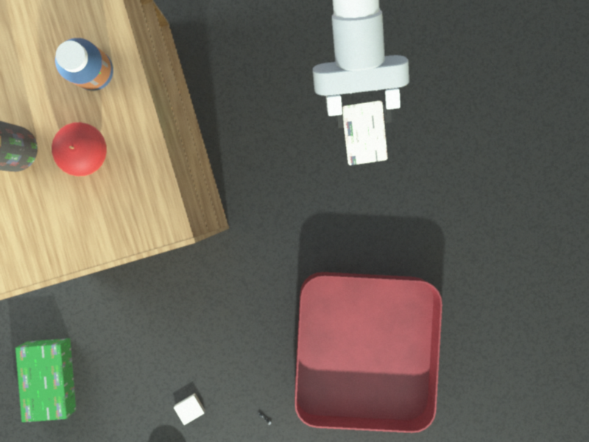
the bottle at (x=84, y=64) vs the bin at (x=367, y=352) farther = The bin
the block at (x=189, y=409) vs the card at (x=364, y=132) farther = The block
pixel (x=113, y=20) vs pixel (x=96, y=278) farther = Pixel (x=96, y=278)
